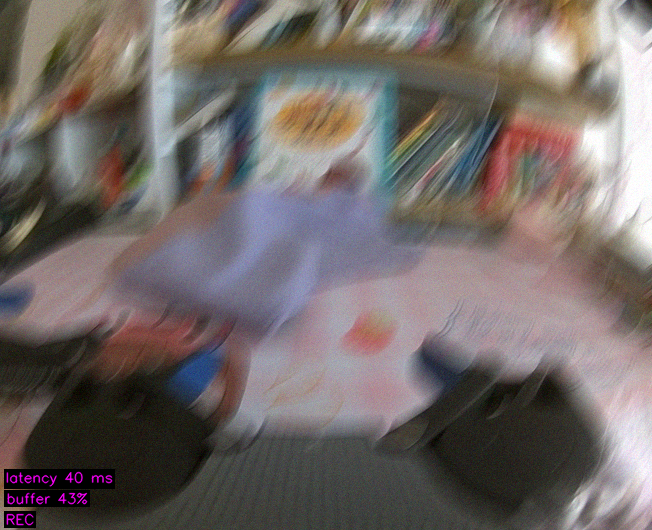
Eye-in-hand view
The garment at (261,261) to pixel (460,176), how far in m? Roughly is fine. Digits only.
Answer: 0.44
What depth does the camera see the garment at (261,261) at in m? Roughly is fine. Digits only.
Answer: 0.28
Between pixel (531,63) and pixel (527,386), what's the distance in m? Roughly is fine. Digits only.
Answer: 0.56
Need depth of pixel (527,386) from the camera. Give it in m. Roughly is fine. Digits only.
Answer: 0.06
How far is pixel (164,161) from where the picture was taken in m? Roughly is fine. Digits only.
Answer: 0.48
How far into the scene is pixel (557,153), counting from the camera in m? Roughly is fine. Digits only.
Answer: 0.45
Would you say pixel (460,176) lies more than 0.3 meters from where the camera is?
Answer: yep
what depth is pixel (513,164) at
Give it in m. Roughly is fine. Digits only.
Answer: 0.52
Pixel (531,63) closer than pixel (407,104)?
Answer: yep
